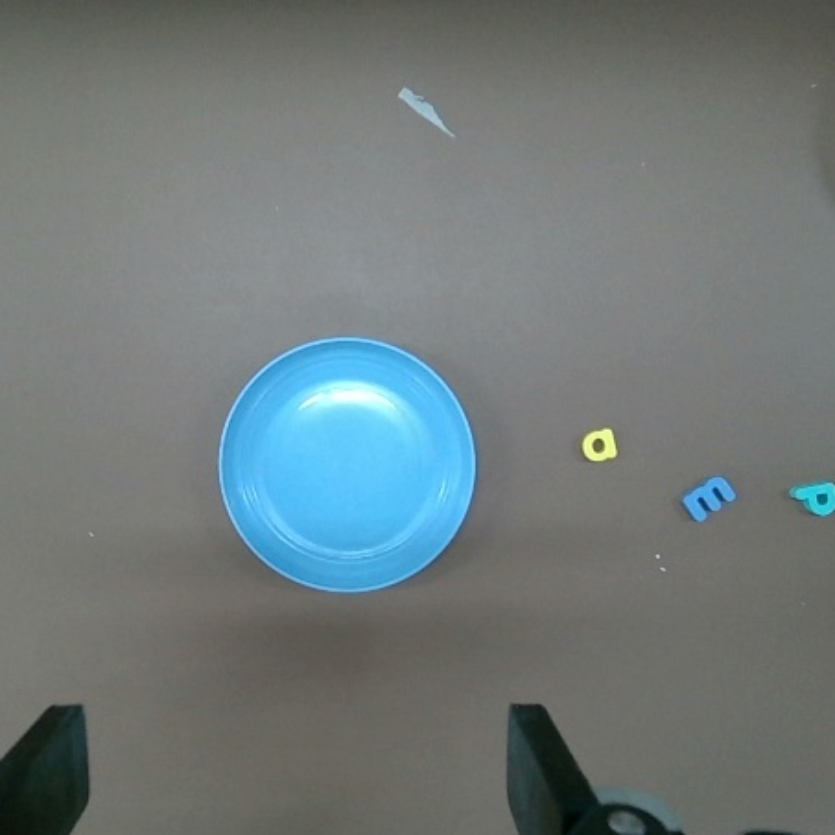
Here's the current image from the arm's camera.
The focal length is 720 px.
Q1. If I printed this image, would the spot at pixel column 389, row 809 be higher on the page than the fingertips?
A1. no

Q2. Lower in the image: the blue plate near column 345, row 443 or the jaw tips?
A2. the jaw tips

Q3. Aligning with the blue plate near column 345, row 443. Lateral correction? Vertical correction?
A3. 0.010 metres to the right, 0.032 metres up

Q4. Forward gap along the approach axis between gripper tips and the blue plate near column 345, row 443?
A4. 0.408 metres

